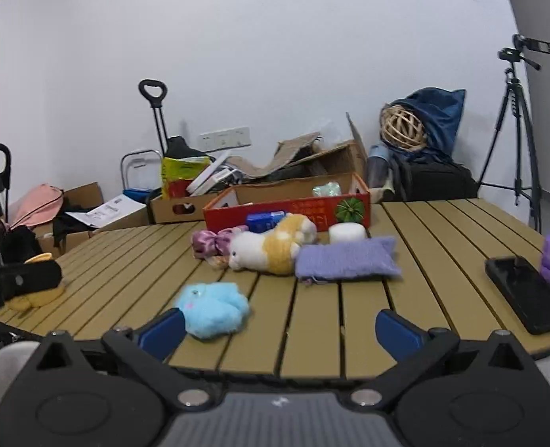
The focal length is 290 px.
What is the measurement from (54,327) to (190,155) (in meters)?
0.901

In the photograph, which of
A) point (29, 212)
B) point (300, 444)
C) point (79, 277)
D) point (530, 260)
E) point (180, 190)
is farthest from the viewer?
point (29, 212)

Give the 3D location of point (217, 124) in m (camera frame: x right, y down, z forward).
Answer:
(-0.263, -0.457, 1.287)

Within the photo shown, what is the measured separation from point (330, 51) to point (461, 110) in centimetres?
58.7

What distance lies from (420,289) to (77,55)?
2008mm

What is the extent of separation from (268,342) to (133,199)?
127.2cm

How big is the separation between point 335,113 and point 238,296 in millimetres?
1050

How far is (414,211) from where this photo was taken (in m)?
0.598

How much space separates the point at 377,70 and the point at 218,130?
2.474 ft

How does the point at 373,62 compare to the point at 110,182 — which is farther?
the point at 110,182

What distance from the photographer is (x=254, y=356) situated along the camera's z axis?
0.263 meters

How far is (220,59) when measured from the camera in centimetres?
118.5

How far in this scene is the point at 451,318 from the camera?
0.260 m

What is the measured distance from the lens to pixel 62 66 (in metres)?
1.305

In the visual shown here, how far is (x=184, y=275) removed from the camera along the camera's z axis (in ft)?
1.518

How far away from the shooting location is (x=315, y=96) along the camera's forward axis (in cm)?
116.6

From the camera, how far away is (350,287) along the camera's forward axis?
35.6cm

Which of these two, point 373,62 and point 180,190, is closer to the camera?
point 180,190

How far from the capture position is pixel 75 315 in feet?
1.221

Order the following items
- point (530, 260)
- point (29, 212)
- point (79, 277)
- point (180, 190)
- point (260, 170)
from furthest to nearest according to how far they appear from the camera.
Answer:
point (29, 212) → point (260, 170) → point (180, 190) → point (79, 277) → point (530, 260)

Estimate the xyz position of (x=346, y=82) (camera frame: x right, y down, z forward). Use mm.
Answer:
(295, -600, 1120)

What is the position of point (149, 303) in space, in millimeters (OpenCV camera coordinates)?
(-181, 113, 387)

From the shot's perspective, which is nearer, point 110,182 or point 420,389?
point 420,389
